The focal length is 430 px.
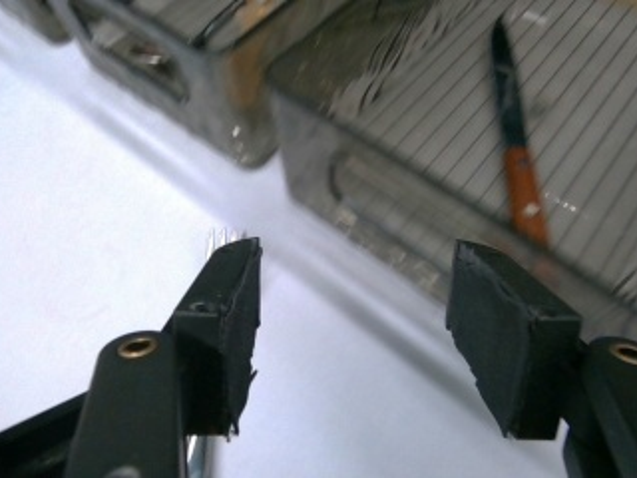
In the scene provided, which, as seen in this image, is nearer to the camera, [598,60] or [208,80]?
[208,80]

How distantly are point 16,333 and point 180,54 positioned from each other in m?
0.147

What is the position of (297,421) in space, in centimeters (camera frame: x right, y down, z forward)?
(-0.8, 7.3, 17.3)

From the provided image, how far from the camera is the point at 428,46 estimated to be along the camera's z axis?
26.3cm

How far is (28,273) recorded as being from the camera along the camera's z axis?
21.0 centimetres

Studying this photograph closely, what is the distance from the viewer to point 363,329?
7.45 inches

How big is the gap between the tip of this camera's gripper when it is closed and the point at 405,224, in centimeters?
5.6

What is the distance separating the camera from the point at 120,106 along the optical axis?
0.259 meters

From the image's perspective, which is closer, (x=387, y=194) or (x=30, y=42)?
(x=387, y=194)

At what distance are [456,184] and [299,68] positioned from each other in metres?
0.100

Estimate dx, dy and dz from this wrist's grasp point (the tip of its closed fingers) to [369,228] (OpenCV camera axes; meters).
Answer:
(0.014, -0.011, 0.070)

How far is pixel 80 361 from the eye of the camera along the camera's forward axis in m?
0.189

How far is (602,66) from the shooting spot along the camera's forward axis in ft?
0.825

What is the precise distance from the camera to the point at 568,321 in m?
0.067

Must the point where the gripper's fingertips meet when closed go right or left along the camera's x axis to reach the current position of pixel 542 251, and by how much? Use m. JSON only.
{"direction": "right", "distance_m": 0.053}

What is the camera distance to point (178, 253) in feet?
0.692

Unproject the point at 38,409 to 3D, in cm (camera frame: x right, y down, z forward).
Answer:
(-11.8, 7.2, 18.0)

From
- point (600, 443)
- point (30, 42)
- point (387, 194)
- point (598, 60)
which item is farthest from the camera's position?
point (30, 42)

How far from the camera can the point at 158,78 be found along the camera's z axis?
218 mm

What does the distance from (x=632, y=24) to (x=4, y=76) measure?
0.399m

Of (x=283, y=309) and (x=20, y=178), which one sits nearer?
(x=283, y=309)

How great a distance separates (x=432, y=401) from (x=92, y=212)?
19.0 cm

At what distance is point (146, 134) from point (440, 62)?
0.178 meters

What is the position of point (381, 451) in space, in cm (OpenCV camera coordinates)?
(2.4, 8.2, 16.7)

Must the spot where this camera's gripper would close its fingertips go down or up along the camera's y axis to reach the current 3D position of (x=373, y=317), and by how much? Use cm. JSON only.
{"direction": "down", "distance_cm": 2.8}

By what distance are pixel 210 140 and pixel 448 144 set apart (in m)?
0.127

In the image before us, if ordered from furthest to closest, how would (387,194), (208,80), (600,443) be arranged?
(208,80)
(387,194)
(600,443)
